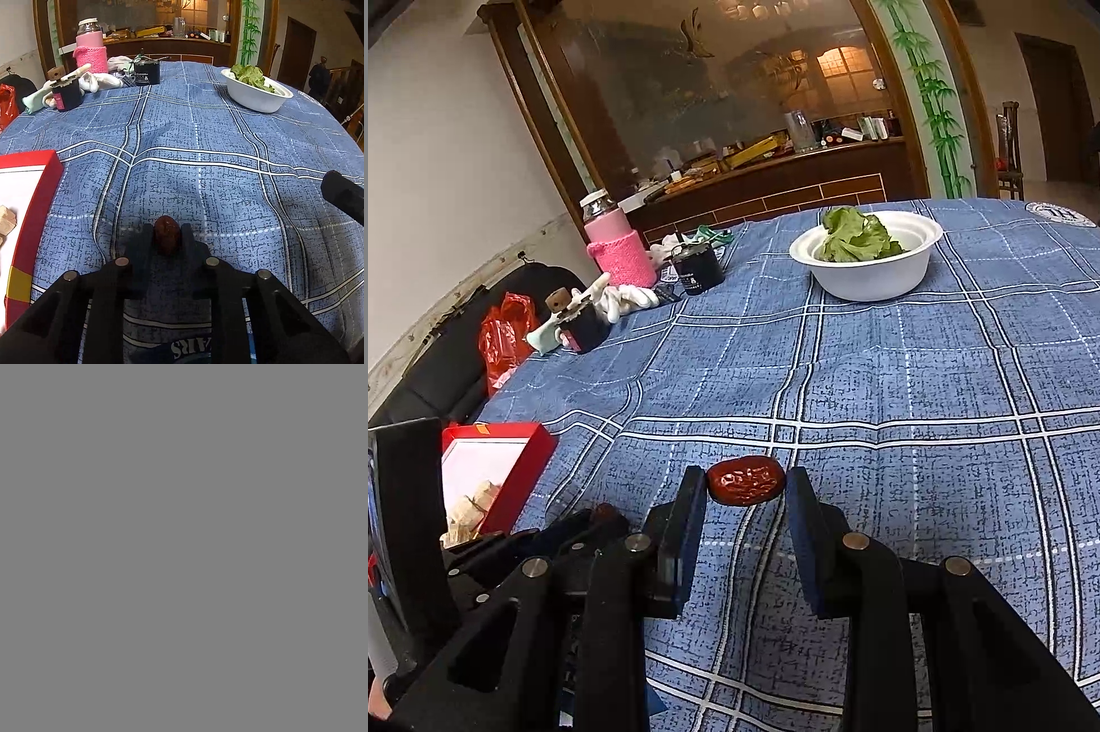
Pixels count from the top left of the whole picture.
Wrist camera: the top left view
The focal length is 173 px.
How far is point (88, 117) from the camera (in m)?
0.242
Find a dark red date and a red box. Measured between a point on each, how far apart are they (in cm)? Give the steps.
Dark red date: at (166, 235), depth ≈ 11.1 cm
Red box: at (31, 213), depth ≈ 10.8 cm
Offset across the image ≈ 11.0 cm
Depth offset = 11.1 − 10.8 = 0.3 cm
Straight-line distance = √(offset across the image² + depth offset²) = √(11.0² + 0.3²) = 11.0 cm
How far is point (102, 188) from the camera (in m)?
0.144
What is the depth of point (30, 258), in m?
0.096
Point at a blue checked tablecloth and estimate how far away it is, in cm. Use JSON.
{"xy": [203, 179], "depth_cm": 15.6}
